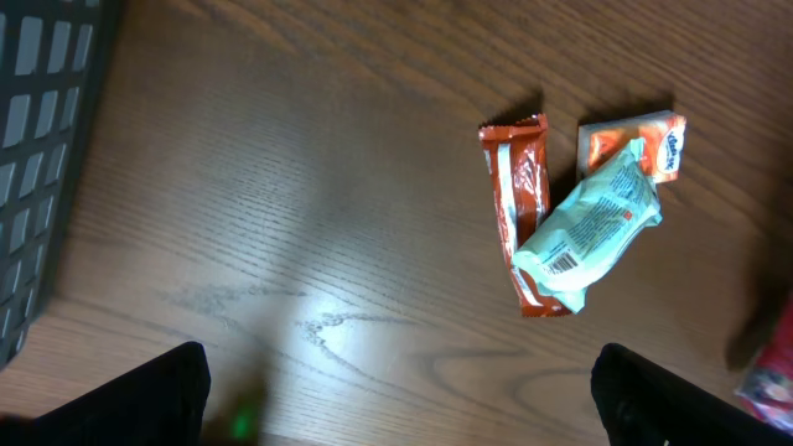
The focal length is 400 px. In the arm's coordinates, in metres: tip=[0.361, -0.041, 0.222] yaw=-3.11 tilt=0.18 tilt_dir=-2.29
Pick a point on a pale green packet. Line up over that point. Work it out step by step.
Pale green packet: pixel (576, 245)
Going straight down, the gripper lands at: (361, 171)
Offset right in the image ≈ 0.152 m
Offset up in the image ≈ -0.044 m
Image right, in the arm's axes = (cos(yaw), sin(yaw)) = (cos(-3.11), sin(-3.11)) = (-1.000, -0.032)
Image up, in the arm's axes = (-sin(yaw), cos(yaw)) = (0.032, -1.000)
Move = offset right * image right + offset up * image up = 0.152 * (-1.000, -0.032) + (-0.044) * (0.032, -1.000) = (-0.153, 0.039) m
New position = tip + move = (0.361, -0.041) + (-0.153, 0.039) = (0.208, -0.002) m
Length of the move = sqrt((-0.153)^2 + 0.039^2) = 0.158 m
Lined up to begin with (within 0.02 m)? 0.158 >= 0.02, so no
